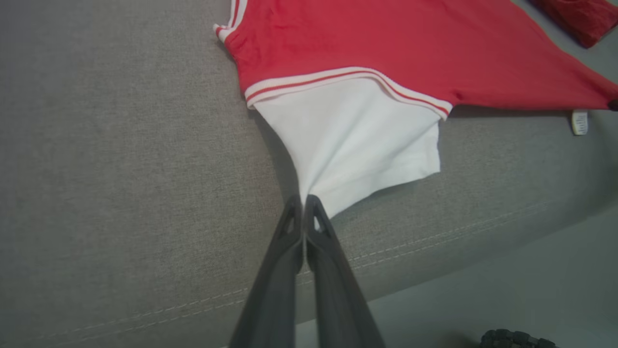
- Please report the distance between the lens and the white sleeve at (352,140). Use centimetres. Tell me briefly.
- 15.1 centimeters or so.
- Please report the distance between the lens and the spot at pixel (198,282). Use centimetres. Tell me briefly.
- 14.0 centimeters or so.
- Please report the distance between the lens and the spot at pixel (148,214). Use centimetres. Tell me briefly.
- 14.3 centimeters or so.
